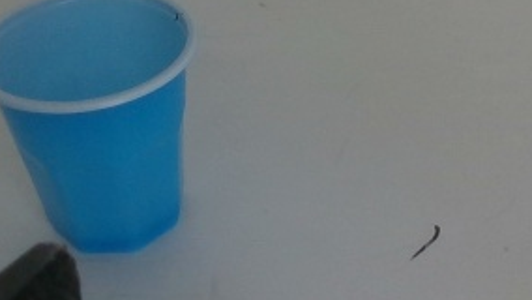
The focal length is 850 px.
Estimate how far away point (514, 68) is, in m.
0.405
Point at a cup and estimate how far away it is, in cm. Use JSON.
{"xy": [81, 59], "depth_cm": 31.9}
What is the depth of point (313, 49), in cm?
42.0
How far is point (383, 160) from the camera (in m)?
0.352
